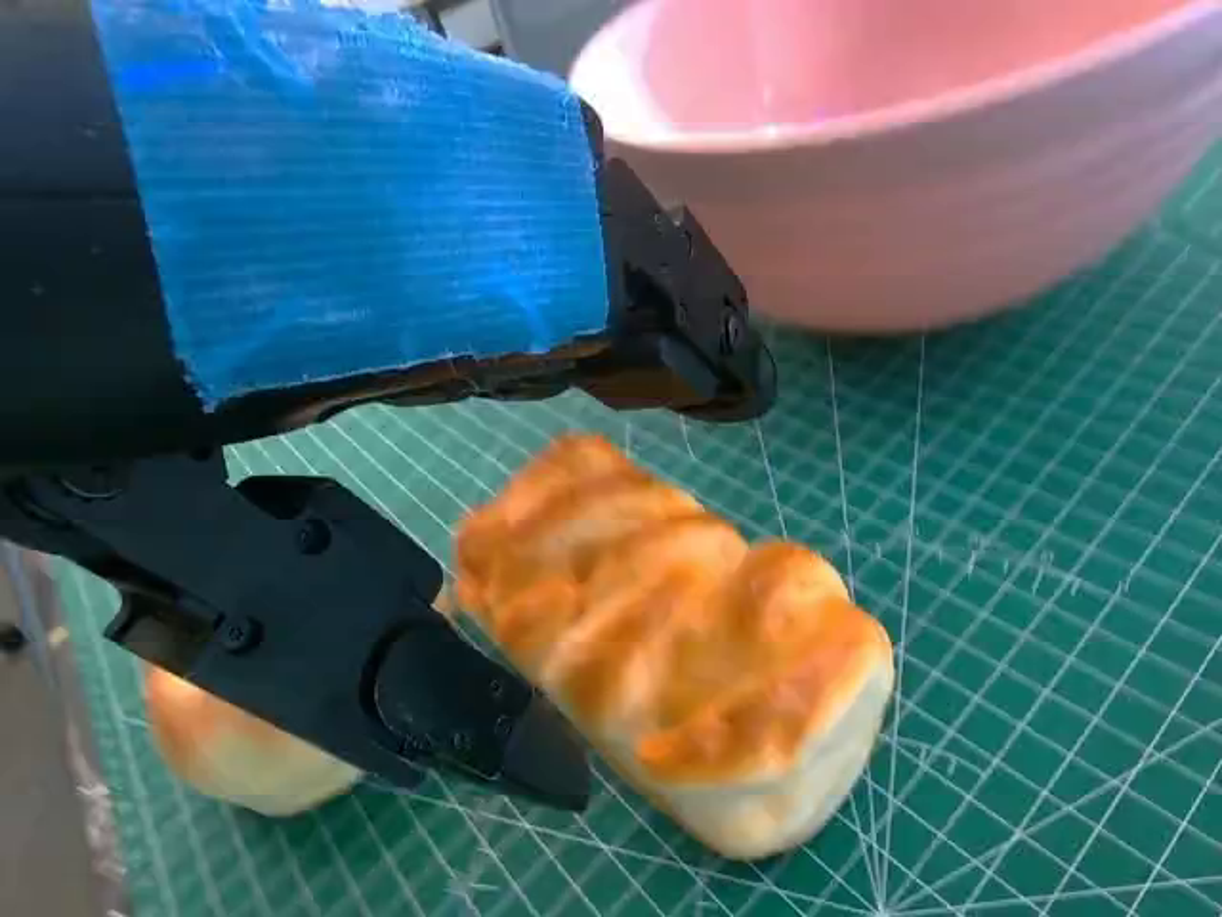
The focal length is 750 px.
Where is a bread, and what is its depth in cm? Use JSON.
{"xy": [711, 660], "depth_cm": 13.9}
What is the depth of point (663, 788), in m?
0.133
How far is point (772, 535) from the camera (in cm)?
20.3
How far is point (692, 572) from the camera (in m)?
0.152
